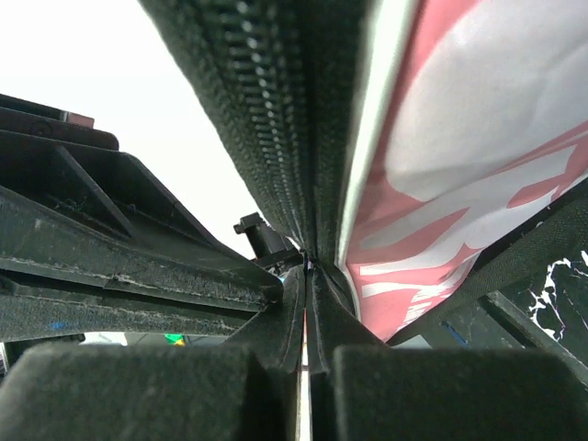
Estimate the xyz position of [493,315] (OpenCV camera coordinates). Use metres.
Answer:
(0.171, 0.081, 0.330)

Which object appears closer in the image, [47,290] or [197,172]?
[47,290]

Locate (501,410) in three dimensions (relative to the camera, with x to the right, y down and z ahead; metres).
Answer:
(0.016, 0.014, 0.029)

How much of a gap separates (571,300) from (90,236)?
27.8 centimetres

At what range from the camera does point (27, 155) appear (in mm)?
114

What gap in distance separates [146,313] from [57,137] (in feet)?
0.23

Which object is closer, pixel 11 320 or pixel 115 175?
pixel 11 320

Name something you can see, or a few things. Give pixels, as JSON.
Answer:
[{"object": "zipper", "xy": [288, 110]}]

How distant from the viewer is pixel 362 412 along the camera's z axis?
0.098 ft

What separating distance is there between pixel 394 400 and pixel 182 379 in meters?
0.02

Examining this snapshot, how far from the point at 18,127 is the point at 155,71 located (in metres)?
0.55

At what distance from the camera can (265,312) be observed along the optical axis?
9.8 centimetres

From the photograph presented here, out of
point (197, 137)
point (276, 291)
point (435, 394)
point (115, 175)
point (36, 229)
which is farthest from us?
point (197, 137)

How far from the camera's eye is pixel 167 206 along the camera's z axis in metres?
0.13

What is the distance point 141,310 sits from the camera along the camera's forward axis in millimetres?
95

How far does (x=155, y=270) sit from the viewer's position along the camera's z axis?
93 mm

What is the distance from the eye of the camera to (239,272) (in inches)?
3.95

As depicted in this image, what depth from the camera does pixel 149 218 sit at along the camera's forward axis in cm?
12.7
